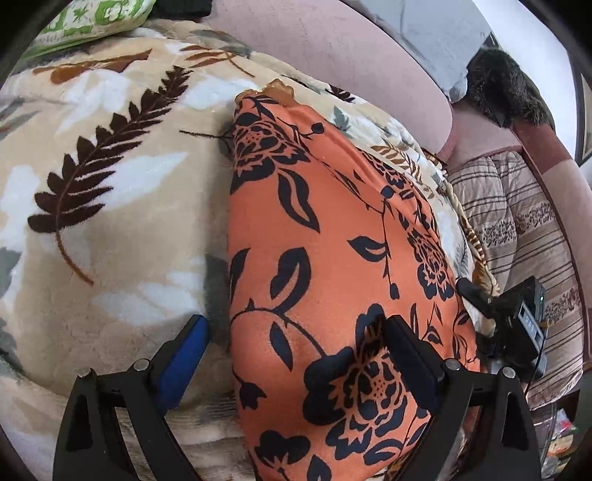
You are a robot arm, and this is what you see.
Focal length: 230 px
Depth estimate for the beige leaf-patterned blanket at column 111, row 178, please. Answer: 10.3 cm
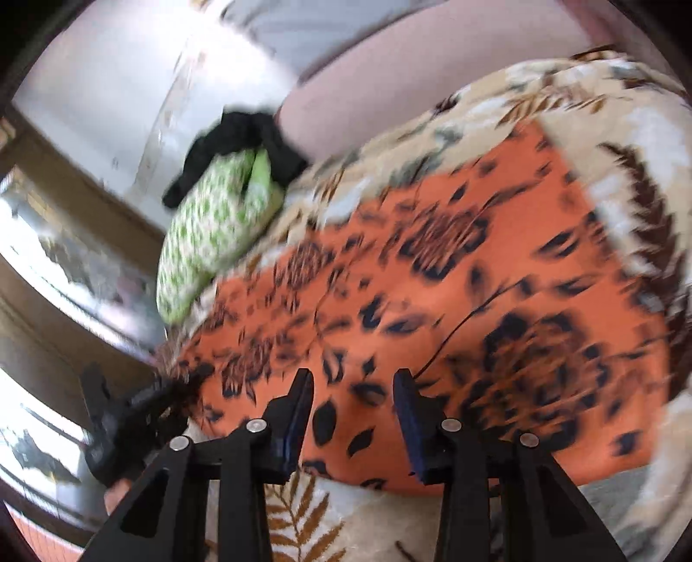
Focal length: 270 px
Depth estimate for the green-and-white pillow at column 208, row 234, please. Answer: 47.0 cm
